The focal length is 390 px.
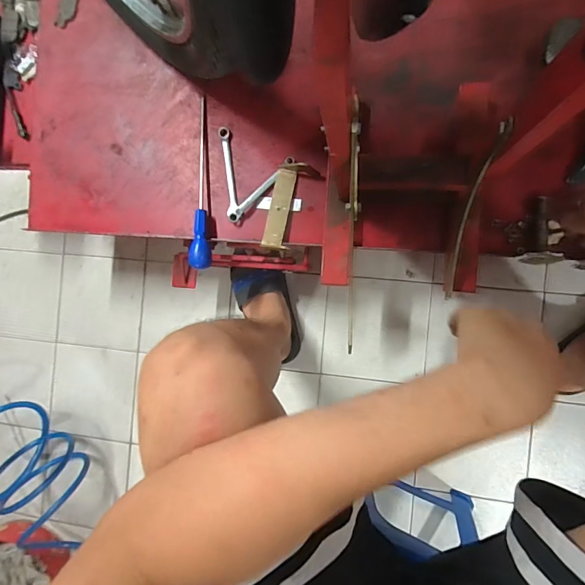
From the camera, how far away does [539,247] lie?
0.540 metres

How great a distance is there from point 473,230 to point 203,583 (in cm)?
50.6

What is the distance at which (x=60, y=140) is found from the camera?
0.649 meters

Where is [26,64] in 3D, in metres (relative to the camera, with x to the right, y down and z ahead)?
(-0.444, -0.382, 0.649)

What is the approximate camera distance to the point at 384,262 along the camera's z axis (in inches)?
30.69

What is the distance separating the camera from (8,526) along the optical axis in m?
0.852

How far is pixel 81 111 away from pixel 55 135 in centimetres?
6.0

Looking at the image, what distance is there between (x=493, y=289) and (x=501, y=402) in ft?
1.841

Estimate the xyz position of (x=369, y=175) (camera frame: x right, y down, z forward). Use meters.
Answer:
(0.103, -0.156, 0.518)

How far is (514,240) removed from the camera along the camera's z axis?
558 mm

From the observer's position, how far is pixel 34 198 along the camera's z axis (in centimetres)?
65.8

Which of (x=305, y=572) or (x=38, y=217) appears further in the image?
(x=38, y=217)

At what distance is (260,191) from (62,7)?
44.8cm

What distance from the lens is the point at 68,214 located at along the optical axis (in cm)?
64.8

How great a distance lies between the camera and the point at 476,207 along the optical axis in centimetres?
53.3

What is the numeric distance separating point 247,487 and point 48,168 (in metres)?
0.656

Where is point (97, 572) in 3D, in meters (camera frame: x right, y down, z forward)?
(-0.102, 0.147, 0.203)

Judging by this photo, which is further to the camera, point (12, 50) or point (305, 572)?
point (12, 50)

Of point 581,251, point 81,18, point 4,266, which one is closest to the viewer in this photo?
point 581,251

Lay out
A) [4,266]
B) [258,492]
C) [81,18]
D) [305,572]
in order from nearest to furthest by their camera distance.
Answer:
[258,492]
[305,572]
[81,18]
[4,266]

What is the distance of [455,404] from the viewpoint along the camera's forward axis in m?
0.227

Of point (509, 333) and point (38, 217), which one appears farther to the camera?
point (38, 217)

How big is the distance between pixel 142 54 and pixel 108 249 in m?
0.393
